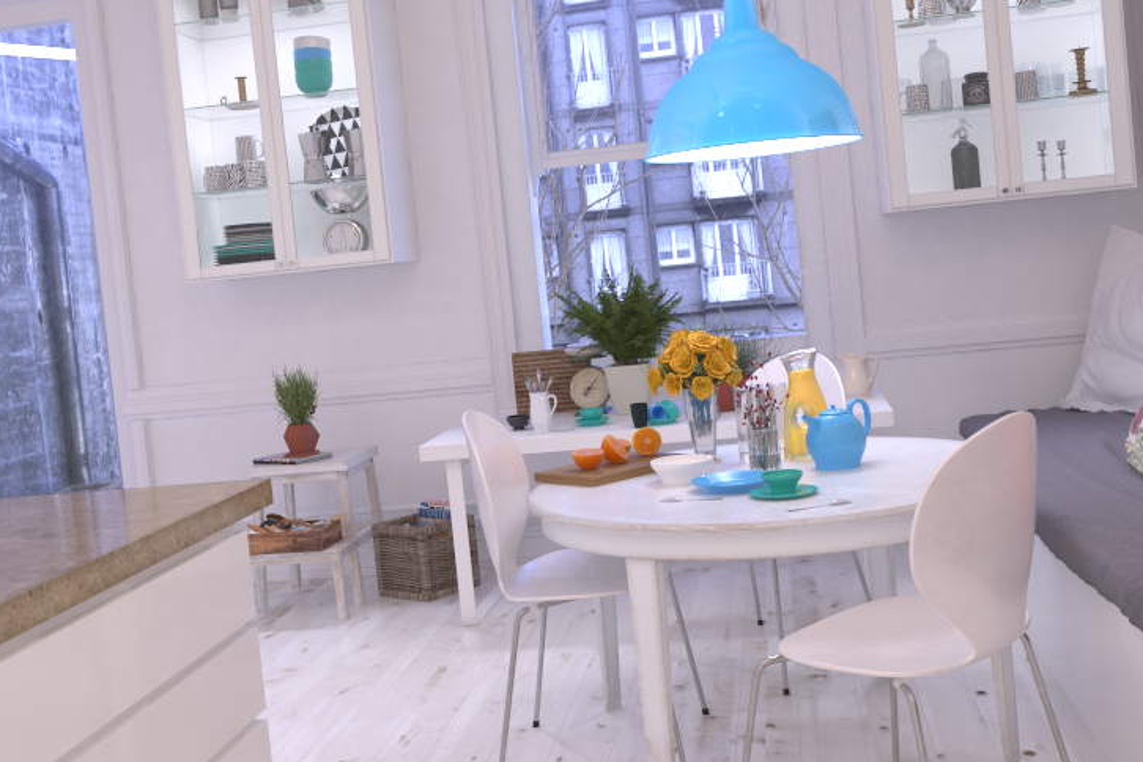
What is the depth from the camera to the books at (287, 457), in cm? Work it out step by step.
Edges: (252, 461), (332, 455)
True size across the line of sight ≈ 29.9 cm
Size in the image = √((332 − 252)² + (461 − 455)²) = 80 px
Focal length ≈ 1400 px
Depth = focal length × true size ÷ size in the image = 1400 × 29.9 ÷ 80 = 523.2 cm
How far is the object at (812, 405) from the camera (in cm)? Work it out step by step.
Edges: (802, 349), (805, 455)
True size across the line of sight ≈ 26.1 cm
Size in the image = √((805 − 802)² + (455 − 349)²) = 106 px
Depth = focal length × true size ÷ size in the image = 1400 × 26.1 ÷ 106 = 344.7 cm
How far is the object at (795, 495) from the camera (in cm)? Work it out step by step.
Edges: (749, 496), (818, 489)
True size across the line of sight ≈ 14.7 cm
Size in the image = √((818 − 749)² + (496 − 489)²) = 69 px
Depth = focal length × true size ÷ size in the image = 1400 × 14.7 ÷ 69 = 298.3 cm
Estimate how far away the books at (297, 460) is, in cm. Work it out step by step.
Edges: (252, 461), (332, 455)
True size across the line of sight ≈ 29.9 cm
Size in the image = √((332 − 252)² + (461 − 455)²) = 80 px
Depth = focal length × true size ÷ size in the image = 1400 × 29.9 ÷ 80 = 523.2 cm
